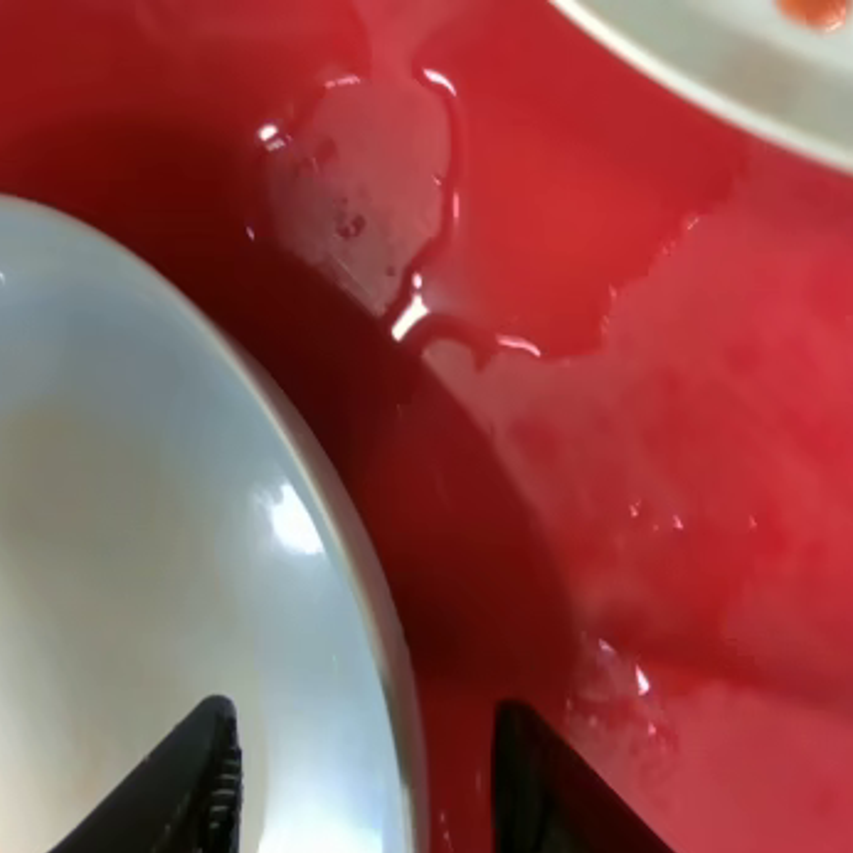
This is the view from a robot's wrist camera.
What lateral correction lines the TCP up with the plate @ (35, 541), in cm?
6.2 to the left
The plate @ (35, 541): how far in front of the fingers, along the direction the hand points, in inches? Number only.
2.2
